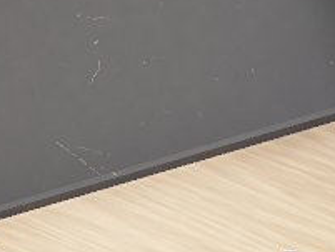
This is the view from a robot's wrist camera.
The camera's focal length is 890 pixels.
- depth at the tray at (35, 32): 353mm.
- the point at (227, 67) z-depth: 357mm.
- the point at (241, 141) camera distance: 323mm.
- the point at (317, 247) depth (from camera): 351mm.
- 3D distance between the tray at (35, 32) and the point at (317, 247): 139mm.
